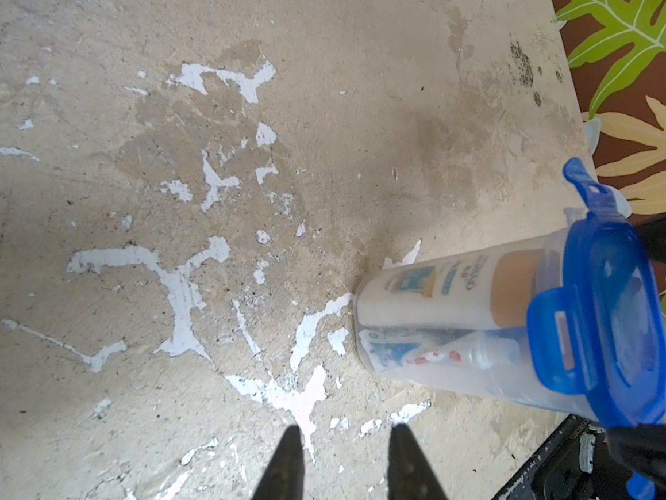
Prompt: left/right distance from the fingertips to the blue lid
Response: 87 millimetres to the right to line up with the blue lid.

